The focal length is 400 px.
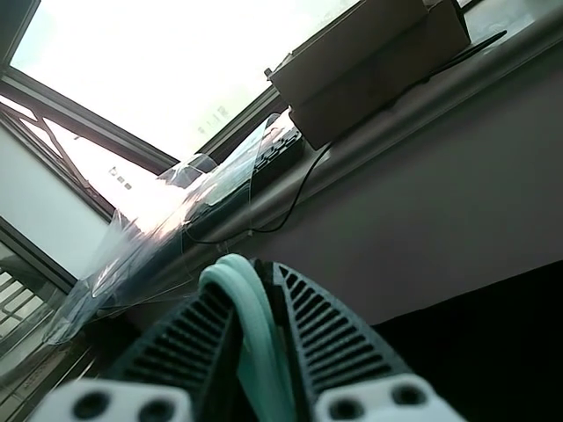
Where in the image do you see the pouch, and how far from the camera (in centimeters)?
(256, 317), 11.4 centimeters

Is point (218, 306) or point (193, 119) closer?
point (218, 306)

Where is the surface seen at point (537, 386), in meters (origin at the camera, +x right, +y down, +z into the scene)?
(0.251, 0.178, 0.388)

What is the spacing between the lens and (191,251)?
53.9cm

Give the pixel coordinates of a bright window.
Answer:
(150, 61)

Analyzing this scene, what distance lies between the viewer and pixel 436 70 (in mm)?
359

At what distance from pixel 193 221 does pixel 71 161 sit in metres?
0.433

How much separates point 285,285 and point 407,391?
4.8cm

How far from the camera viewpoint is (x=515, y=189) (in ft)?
1.292

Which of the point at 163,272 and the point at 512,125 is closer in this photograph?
the point at 512,125

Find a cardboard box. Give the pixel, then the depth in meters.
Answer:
(369,61), 0.367 meters

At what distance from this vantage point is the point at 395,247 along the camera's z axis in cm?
48.2

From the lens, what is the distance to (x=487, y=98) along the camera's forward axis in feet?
1.126

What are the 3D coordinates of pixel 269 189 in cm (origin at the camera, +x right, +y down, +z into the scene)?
(-1.2, -1.7, 47.4)

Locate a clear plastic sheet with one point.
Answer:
(168, 221)

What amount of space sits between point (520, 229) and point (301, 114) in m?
0.261

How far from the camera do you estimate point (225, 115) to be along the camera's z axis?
877mm

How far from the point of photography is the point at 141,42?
0.778 meters

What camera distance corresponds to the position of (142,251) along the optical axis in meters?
0.579

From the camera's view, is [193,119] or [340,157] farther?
[193,119]

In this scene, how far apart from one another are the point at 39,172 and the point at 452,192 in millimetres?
719
